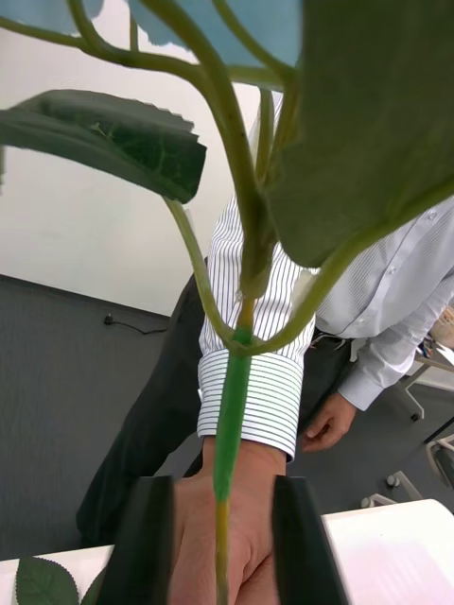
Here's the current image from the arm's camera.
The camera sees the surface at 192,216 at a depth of 1.855 metres.
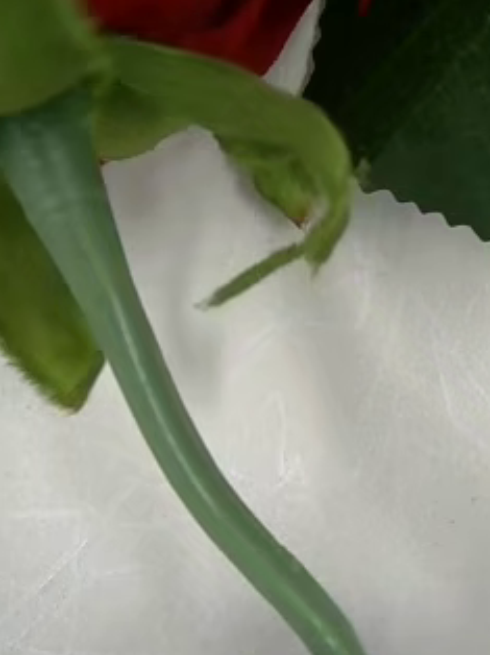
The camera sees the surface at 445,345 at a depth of 0.115 metres.
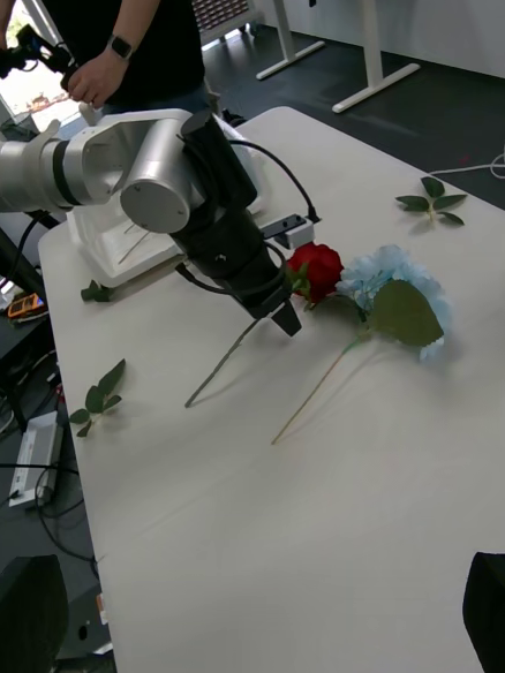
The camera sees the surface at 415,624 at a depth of 0.385 metres.
